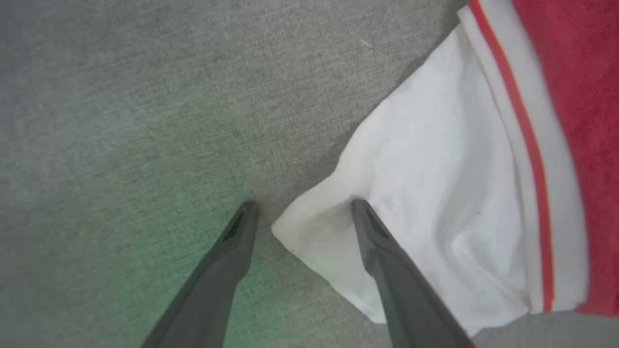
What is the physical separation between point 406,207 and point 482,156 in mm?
39

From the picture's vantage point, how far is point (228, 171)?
0.092 m

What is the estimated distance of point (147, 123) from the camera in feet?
0.284

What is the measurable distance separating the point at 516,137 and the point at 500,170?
0.050 ft

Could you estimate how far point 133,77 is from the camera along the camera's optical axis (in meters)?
0.084

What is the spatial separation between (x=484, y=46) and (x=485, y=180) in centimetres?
5.5

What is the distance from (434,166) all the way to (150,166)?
0.115 meters

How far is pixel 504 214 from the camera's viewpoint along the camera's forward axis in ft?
0.332

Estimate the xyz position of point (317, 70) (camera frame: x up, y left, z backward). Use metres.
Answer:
(0.045, -0.003, -0.093)

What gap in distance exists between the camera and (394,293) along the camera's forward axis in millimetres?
66

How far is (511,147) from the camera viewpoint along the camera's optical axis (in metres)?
0.098

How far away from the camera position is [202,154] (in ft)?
0.296

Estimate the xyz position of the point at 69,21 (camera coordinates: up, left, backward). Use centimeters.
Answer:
(5.9, 8.7, -8.0)

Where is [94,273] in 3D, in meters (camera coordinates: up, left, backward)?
(-0.035, 0.085, -0.090)

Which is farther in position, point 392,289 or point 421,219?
point 421,219

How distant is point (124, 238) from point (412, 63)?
0.135m

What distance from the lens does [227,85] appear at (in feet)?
0.292

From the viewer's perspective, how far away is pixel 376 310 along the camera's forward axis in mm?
106

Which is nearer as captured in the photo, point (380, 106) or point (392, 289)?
point (392, 289)

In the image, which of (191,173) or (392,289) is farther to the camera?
(191,173)

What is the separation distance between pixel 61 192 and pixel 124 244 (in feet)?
0.098
